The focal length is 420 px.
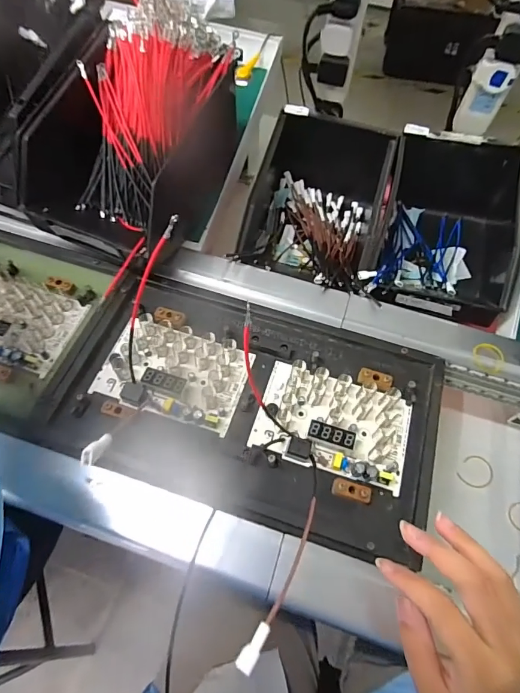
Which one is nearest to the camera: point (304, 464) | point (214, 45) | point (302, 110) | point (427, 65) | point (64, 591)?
point (304, 464)

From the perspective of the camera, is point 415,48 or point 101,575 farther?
point 415,48

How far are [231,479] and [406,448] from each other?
0.525 feet

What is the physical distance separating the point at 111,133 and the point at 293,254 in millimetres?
264

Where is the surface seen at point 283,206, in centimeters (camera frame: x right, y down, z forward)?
(3.4, -20.5, 61.0)

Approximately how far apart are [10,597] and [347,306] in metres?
0.548

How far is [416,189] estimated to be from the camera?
72.7cm

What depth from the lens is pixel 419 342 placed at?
1.422 feet

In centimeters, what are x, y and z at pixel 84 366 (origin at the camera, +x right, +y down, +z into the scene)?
(-16.8, 1.9, 40.1)

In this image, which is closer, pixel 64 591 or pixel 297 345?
pixel 297 345

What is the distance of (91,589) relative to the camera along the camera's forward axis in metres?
0.987

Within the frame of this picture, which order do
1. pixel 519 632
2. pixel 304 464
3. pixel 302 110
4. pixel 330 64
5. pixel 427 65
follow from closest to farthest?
pixel 519 632 < pixel 304 464 < pixel 302 110 < pixel 330 64 < pixel 427 65

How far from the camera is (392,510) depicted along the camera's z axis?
0.353 meters

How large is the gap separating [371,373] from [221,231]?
27.1cm

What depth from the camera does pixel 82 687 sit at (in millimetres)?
893

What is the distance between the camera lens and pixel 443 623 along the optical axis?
0.804 feet

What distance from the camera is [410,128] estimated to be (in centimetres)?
54.8

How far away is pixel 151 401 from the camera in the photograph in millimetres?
389

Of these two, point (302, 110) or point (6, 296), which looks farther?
point (302, 110)

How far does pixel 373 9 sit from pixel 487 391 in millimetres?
2537

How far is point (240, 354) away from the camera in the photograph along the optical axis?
1.362 ft

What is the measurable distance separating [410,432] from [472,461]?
15.6 cm

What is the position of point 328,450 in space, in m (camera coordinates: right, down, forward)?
(0.061, 0.093, 0.372)
